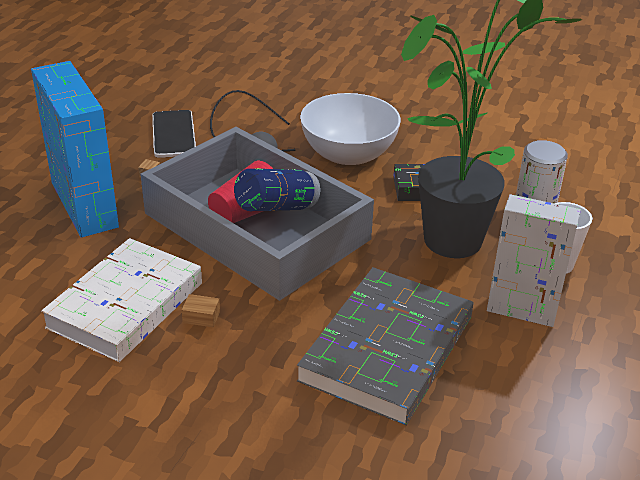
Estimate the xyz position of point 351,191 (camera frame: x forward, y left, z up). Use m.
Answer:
(1.410, -0.047, 0.073)

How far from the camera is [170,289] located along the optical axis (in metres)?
1.288

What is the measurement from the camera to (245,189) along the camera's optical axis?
1344 mm

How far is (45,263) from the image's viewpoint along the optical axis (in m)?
1.377

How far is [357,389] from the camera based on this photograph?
1.151m

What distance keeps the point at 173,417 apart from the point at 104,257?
1.119 ft

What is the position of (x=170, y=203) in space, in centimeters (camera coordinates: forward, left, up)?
(141.2, 22.6, 5.5)

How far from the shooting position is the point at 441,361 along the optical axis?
3.980ft

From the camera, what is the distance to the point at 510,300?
1288 millimetres

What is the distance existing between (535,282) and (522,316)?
0.211 ft

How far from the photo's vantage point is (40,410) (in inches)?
45.29

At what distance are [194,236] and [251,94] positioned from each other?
18.61 inches

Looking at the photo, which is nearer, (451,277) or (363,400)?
(363,400)

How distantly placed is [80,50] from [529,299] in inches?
44.09

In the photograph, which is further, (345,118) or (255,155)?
(345,118)

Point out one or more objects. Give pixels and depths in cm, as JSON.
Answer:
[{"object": "box", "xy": [76, 147], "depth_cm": 133.7}]

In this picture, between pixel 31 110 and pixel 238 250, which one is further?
pixel 31 110

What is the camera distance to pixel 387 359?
119.2 cm
